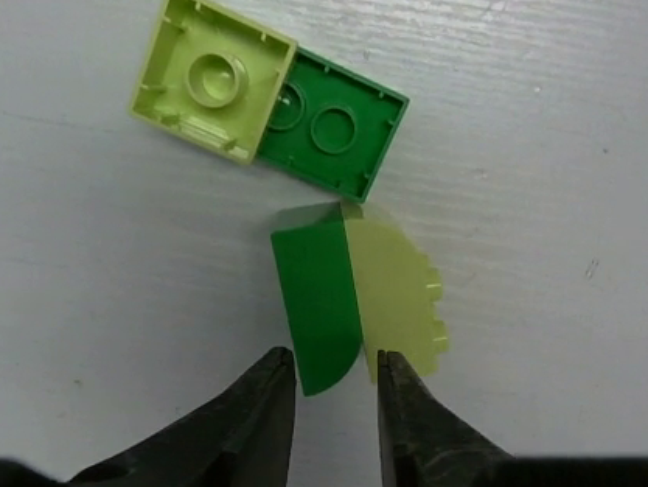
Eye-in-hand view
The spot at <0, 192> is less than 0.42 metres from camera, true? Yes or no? yes
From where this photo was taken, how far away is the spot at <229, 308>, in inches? around 7.7 inches
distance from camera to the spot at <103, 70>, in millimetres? around 179 millimetres
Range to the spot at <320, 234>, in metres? around 0.157 metres
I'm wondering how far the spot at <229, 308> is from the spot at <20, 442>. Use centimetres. around 8.8 centimetres
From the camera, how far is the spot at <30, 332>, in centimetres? around 19.8 centimetres
